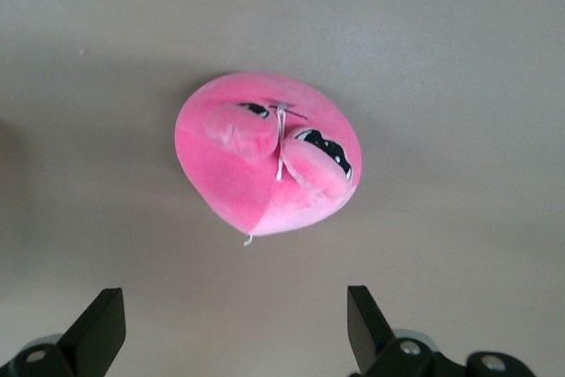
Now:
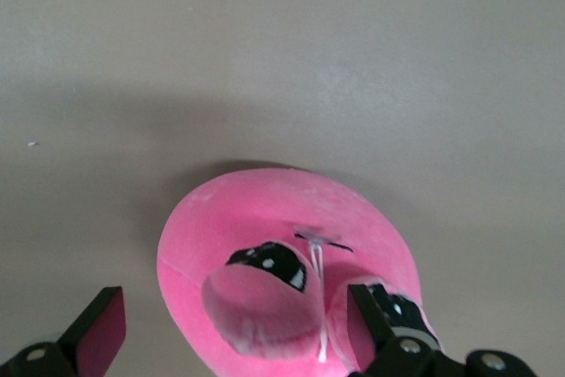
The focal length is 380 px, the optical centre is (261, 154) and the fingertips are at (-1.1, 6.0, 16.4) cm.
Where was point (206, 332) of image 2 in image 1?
[206, 165]
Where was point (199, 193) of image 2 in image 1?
[207, 85]
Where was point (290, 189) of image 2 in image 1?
[270, 81]
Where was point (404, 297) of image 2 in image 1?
[334, 142]
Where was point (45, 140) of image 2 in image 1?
[92, 49]
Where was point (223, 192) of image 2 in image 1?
[223, 82]
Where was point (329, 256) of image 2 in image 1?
[290, 119]
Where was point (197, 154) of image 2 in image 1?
[207, 65]
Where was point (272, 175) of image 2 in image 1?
[259, 74]
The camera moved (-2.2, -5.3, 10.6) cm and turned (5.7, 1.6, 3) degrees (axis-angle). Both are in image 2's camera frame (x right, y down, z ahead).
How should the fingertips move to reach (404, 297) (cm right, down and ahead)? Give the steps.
Match in image 1: (334, 142)
Lens distortion: small
Corrected for the turn = (334, 142) rotated by (-5.7, -1.6, -3) degrees = (323, 176)
Shift in y = 176 - 297 = -121 px
Pixels from centre = 176 - 154 = 22 px
Depth = (focal length · move down - pixels from centre · move ahead) / shift = (380 · (-5.3) - 22 · 10.6) / (-121) = (-2014 - 233.2) / (-121) = -2247.2 / (-121) = 18.6 cm
Right of the camera = (x - centre x) · depth / focal length = (404 - 261) · 18.6 / 380 = 7.0 cm
Down from the camera = (y - centre y) · depth / focal length = (297 - 154) · 18.6 / 380 = 7.0 cm
From the fingertips = (right, down, depth) - fingertips = (7.0, 7.0, 18.6) - (-1.1, 6.0, 16.4) = (8.1, 1.0, 2.2) cm
Between the fingers? no
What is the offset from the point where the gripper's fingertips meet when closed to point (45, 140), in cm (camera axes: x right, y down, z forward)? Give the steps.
Match in image 1: (92, 49)
Lens distortion: small
Corrected for the turn = (92, 49) rotated by (-5.7, -1.6, -3) degrees = (79, 97)
Shift in y = 97 - 140 = -43 px
Pixels from centre = 97 - 154 = -57 px
Depth = (focal length · move down - pixels from centre · move ahead) / shift = (380 · (-5.3) - (-57) · 10.6) / (-43) = (-2014 - (-604.2)) / (-43) = -1409.8 / (-43) = 32.8 cm
Right of the camera ≈ -18.8 cm
Down from the camera ≈ -1.2 cm
From the fingertips = (right, down, depth) - fingertips = (-18.8, -1.2, 32.8) - (-1.1, 6.0, 16.4) = (-17.7, -7.2, 16.4) cm
Between the fingers? no
